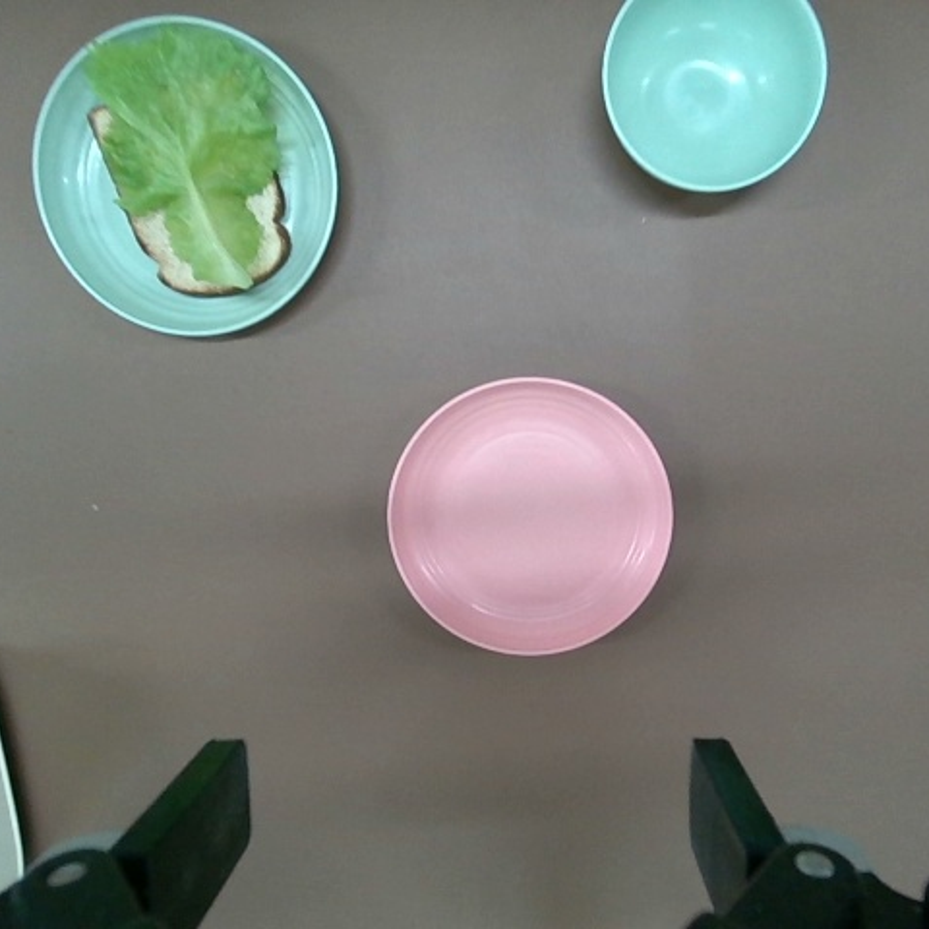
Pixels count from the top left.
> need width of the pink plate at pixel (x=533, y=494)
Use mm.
The real width of the pink plate at pixel (x=533, y=494) is roughly 196 millimetres.
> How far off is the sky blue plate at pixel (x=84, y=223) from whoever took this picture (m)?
The sky blue plate at pixel (x=84, y=223) sits 0.502 metres from the camera.
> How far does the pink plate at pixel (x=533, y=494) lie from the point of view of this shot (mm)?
The camera is separated from the pink plate at pixel (x=533, y=494) by 543 millimetres.
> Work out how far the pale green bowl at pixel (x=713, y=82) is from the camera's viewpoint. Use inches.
The distance between the lens and the pale green bowl at pixel (x=713, y=82) is 19.0 inches.
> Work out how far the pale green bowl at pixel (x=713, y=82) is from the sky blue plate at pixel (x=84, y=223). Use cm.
In the real scene, the pale green bowl at pixel (x=713, y=82) and the sky blue plate at pixel (x=84, y=223) are separated by 42.8 centimetres, point to point.
